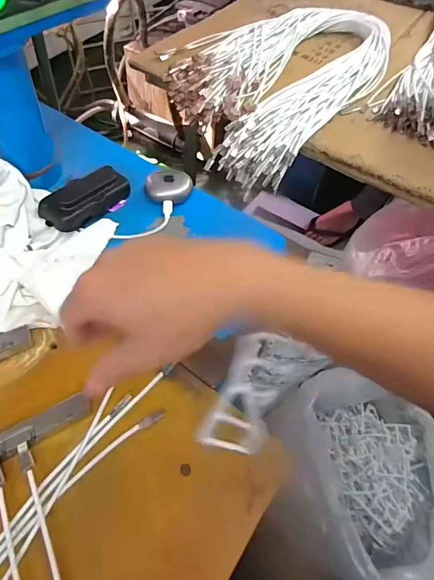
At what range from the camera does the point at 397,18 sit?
0.82 metres

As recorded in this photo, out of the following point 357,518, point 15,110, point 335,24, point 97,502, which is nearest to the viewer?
point 97,502

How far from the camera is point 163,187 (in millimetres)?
453

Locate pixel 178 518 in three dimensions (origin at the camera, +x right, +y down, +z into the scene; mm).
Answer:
(-31, 163, 326)

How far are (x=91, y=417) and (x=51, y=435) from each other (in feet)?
0.11

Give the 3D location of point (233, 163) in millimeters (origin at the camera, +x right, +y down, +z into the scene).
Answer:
(23, -192, 576)

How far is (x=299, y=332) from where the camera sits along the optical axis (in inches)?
10.25

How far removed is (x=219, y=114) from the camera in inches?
24.44

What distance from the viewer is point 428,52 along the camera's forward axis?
27.10 inches

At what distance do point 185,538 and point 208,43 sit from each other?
2.459ft

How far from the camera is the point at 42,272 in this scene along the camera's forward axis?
1.252ft

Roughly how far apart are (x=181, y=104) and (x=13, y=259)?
403 mm

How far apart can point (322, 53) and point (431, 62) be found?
195 millimetres

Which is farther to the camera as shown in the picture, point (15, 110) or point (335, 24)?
point (335, 24)

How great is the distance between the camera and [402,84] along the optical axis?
0.64m

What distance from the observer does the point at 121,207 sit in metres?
0.46

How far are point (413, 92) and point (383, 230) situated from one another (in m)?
0.35

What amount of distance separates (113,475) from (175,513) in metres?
0.05

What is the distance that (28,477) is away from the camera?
30.7 centimetres

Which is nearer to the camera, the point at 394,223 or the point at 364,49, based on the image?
the point at 364,49

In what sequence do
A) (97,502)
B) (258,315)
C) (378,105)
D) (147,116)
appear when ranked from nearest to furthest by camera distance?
(258,315) → (97,502) → (378,105) → (147,116)

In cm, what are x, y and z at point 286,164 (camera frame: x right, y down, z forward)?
(10.5, -19.6, 60.1)

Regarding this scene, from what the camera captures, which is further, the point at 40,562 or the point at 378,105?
the point at 378,105
